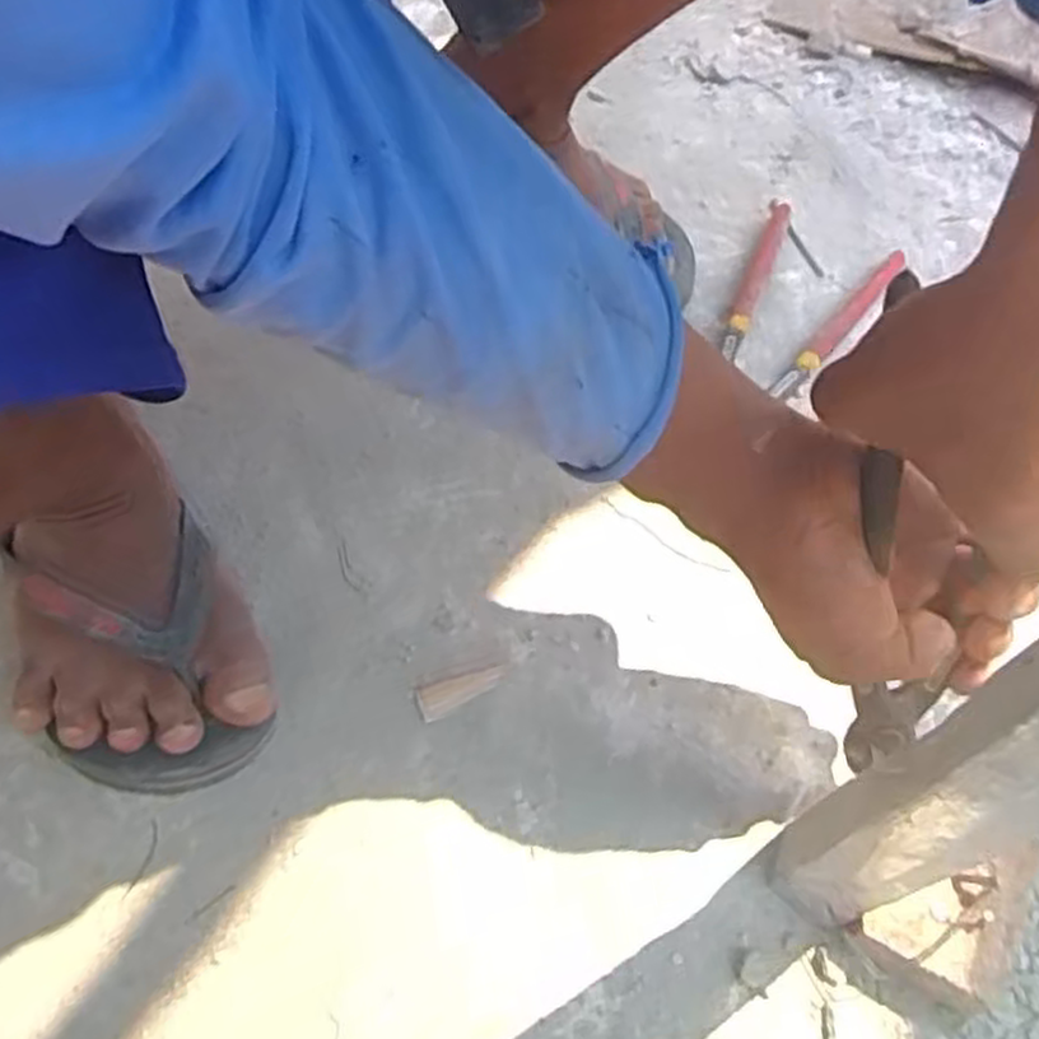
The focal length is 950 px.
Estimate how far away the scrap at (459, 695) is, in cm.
46.3
